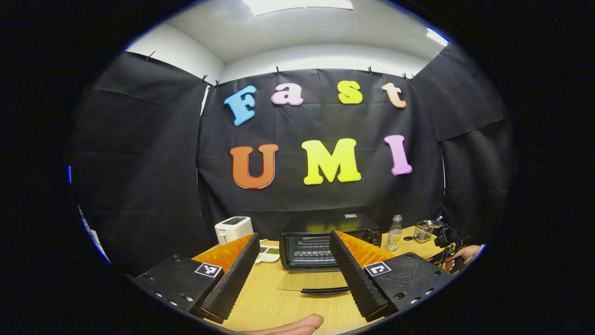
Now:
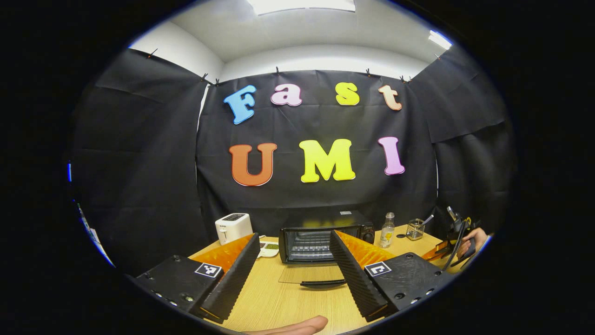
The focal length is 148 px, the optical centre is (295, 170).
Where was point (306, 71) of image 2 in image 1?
[306, 70]
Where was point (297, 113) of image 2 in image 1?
[299, 112]
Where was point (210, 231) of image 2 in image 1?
[212, 235]
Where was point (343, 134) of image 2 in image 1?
[347, 133]
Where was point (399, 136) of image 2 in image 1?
[405, 134]
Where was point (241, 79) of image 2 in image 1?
[241, 80]
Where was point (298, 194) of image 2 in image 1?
[301, 197]
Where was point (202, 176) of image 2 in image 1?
[203, 179]
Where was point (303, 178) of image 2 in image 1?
[306, 180]
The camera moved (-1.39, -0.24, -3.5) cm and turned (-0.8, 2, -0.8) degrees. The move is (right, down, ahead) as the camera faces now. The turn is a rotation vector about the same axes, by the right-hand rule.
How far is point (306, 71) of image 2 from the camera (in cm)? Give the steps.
Match in image 1: (306, 70)
Lens distortion: too large to triangulate
Depth by eye ≈ 99.8 cm
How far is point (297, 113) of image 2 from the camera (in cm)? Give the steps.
Match in image 1: (299, 112)
Lens distortion: too large to triangulate
Depth by eye ≈ 96.6 cm
